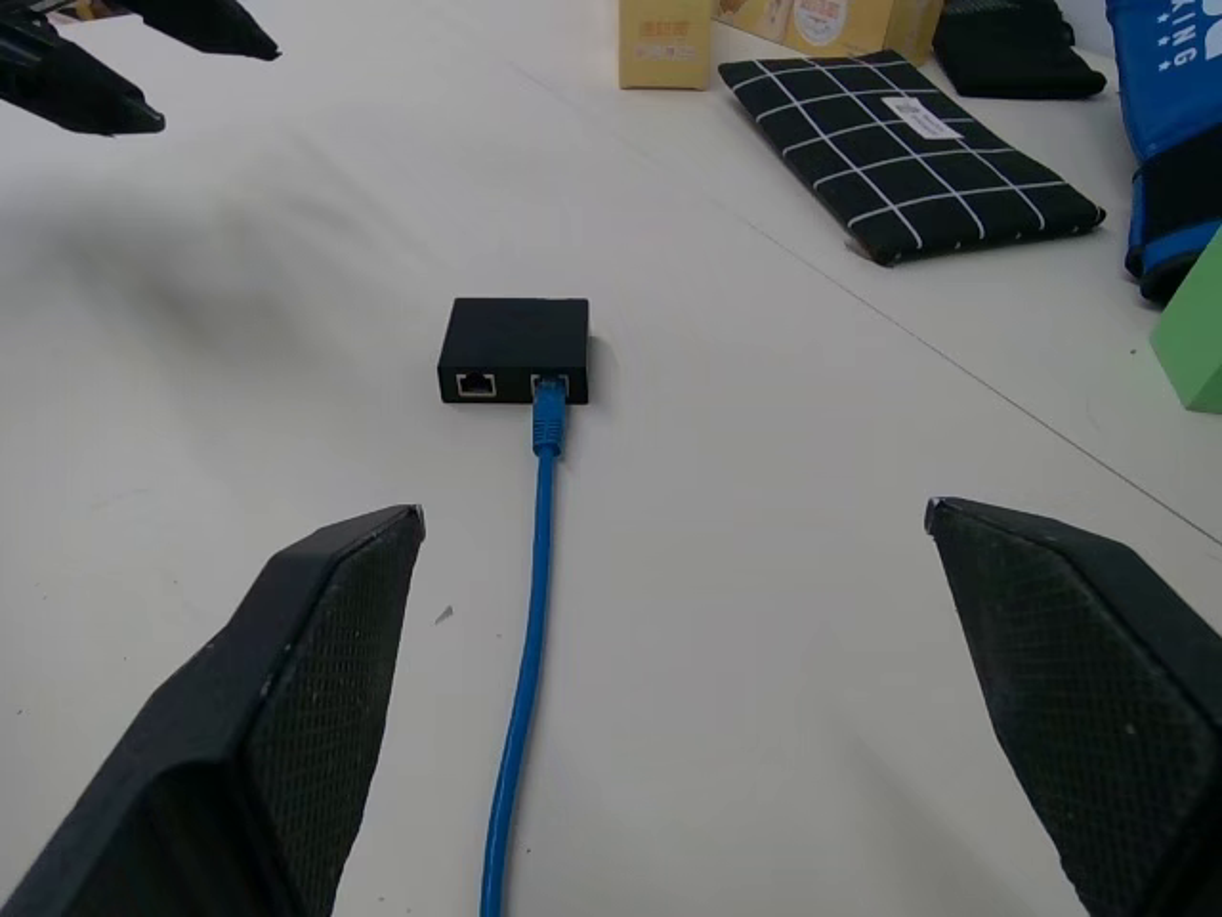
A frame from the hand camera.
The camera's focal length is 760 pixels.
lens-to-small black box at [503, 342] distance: 28.3 centimetres.
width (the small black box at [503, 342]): 5.4 centimetres.
